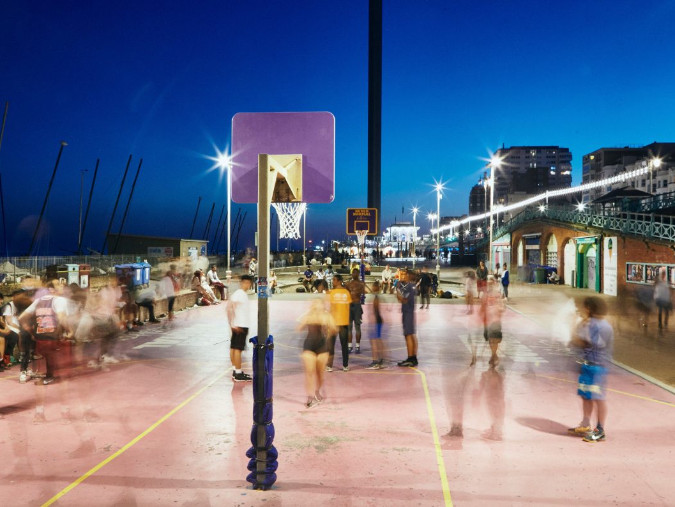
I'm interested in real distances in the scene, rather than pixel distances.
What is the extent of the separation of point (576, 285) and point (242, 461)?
33.0 meters

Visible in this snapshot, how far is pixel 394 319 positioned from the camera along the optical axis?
1958 cm

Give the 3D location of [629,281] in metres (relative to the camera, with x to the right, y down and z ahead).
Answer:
(15.03, 1.45, 26.75)

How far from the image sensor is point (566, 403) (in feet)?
28.4

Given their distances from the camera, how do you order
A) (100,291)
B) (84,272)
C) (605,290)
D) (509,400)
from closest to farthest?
(509,400)
(100,291)
(84,272)
(605,290)

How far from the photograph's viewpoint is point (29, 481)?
18.6 ft

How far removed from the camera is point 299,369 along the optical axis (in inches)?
448

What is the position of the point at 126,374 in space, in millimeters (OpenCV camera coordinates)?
(-4294, 2472, 10641)

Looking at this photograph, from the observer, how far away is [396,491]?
548 cm

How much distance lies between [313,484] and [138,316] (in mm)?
13990

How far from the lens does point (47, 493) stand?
5.39 metres

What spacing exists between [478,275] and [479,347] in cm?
997

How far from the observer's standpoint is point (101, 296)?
1269cm

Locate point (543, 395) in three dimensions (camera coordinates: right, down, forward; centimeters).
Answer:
(363, 250, 918)

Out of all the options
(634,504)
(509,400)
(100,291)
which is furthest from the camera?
(100,291)

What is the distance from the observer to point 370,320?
62.0ft

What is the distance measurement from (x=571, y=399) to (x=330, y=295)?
4850 millimetres

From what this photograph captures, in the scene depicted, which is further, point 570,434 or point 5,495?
point 570,434

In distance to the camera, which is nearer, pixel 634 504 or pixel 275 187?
pixel 634 504

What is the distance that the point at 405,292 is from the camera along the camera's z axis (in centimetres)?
1136

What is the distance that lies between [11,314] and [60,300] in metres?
4.07

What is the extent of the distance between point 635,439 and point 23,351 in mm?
10520
